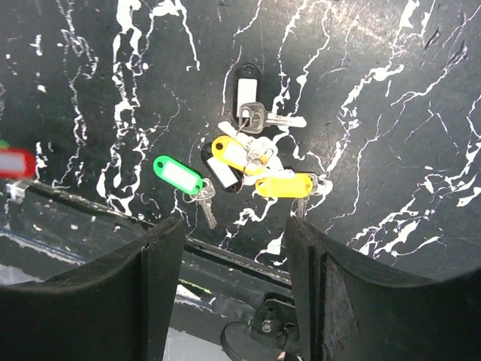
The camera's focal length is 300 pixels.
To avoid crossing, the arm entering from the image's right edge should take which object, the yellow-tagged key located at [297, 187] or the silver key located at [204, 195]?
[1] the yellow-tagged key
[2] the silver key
[1]
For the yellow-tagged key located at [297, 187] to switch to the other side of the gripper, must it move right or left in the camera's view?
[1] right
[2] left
[2]
